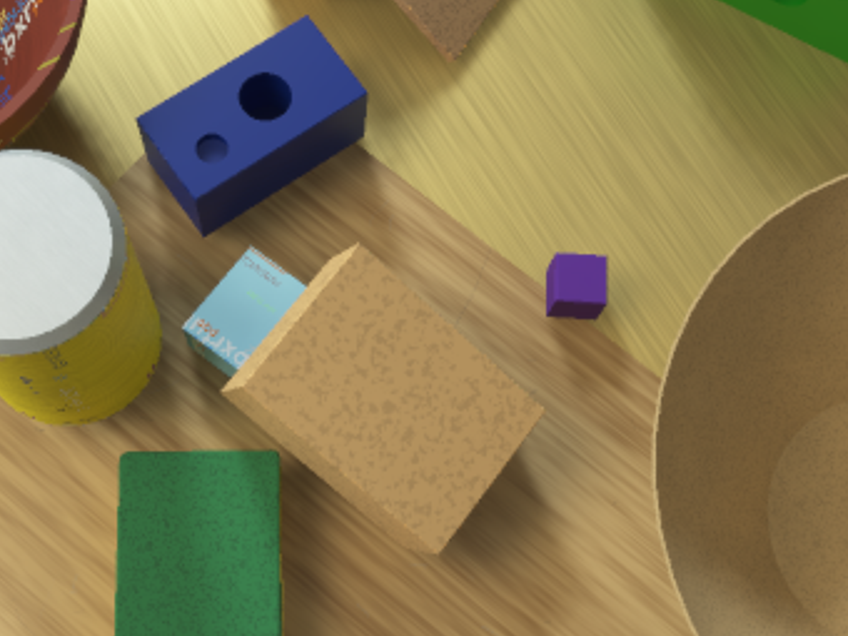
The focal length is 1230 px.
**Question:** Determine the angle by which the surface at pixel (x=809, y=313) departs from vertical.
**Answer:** approx. 41°

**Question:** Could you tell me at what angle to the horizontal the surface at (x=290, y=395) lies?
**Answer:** approx. 19°

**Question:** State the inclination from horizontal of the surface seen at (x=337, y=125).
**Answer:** approx. 89°

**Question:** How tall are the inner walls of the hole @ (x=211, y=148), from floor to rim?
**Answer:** approx. 0.5 cm

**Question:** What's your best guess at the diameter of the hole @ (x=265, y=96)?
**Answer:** approx. 2.2 cm

